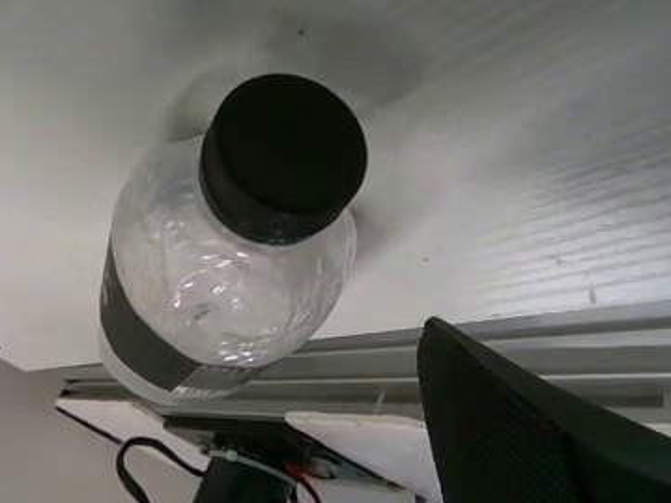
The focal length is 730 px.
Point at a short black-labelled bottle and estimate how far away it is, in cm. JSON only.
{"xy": [230, 238], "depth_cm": 15.7}
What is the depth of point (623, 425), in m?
0.091
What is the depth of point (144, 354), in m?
0.198
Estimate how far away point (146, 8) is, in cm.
16.6
